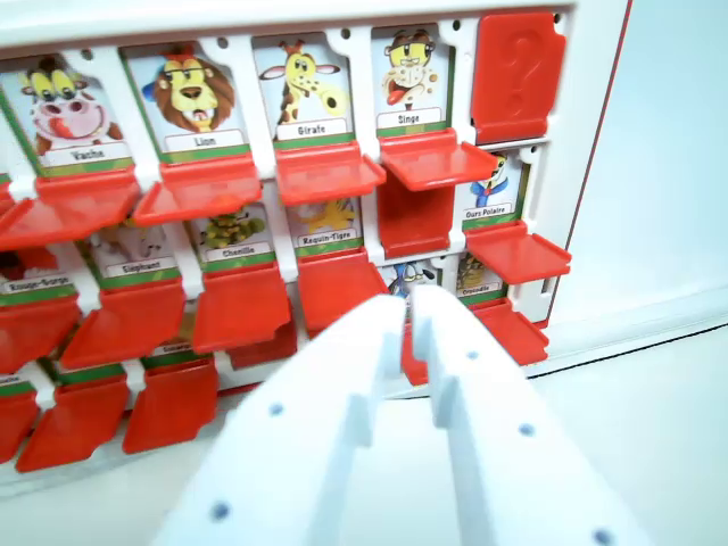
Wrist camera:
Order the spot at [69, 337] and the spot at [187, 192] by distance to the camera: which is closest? the spot at [187, 192]
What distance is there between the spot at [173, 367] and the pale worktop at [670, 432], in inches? 9.7 in
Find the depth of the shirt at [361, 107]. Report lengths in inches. not in the image
